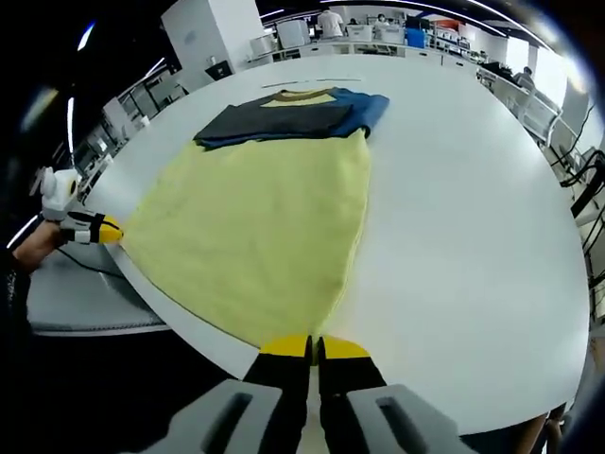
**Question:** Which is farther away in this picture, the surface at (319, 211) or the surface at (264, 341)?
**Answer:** the surface at (319, 211)

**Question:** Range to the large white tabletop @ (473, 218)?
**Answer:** 13.4 cm

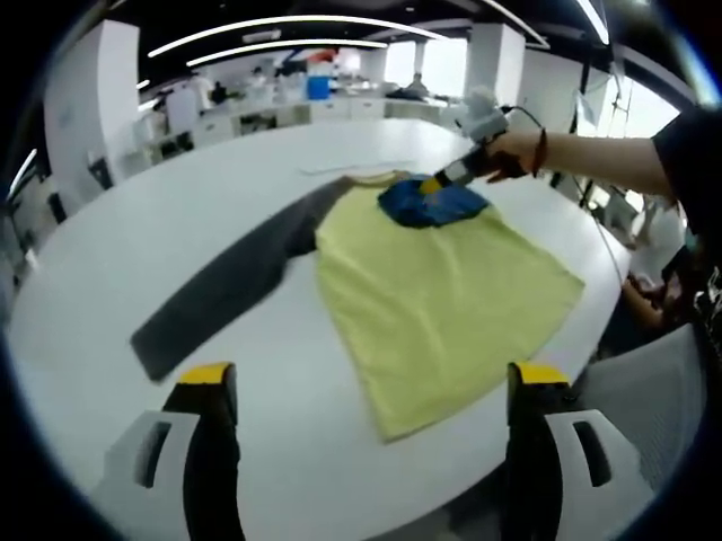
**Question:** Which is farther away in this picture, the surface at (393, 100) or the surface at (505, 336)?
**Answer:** the surface at (393, 100)

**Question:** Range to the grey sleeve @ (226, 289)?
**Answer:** 24.3 cm

